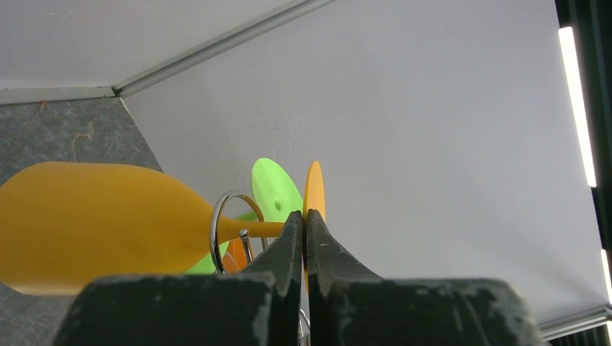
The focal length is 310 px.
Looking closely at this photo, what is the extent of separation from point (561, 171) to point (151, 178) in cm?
91.1

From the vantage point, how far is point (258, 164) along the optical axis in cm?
23.4

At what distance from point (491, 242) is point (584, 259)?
0.862ft

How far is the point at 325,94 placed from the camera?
703 mm

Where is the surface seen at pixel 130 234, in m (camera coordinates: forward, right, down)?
(0.140, -0.081, 0.027)

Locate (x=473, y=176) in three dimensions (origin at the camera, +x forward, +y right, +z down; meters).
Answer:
(0.757, 0.395, 0.007)

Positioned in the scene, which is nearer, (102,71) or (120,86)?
(102,71)

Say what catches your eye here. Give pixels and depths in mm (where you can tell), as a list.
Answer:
- rack ring (214, 220)
- bowl (86, 227): 138 mm
- stem (254, 229): 145 mm

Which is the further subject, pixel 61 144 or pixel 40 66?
pixel 61 144

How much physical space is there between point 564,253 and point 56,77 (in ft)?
3.859

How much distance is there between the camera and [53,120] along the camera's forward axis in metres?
0.473

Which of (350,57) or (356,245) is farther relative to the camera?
(356,245)

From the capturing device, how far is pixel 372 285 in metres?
0.033

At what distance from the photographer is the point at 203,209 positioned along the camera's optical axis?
0.499 ft

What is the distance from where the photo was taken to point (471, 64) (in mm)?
681

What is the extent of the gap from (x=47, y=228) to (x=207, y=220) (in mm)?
69

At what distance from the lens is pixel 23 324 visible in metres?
0.340

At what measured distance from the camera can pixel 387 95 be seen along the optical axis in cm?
70.2
